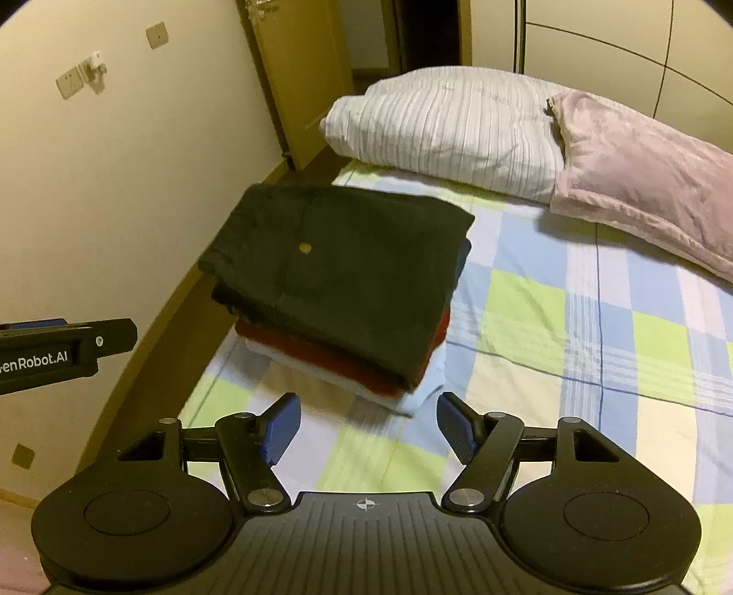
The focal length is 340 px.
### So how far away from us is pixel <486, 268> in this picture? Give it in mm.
It's 558mm away.

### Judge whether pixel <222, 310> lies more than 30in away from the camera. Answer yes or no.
yes

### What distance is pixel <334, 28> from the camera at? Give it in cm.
Roughly 153.9cm.

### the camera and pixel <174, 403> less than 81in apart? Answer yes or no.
yes

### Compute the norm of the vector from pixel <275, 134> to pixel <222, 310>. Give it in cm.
Straight line: 104.7cm.

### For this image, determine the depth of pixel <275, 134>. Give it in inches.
I'd estimate 65.2in.

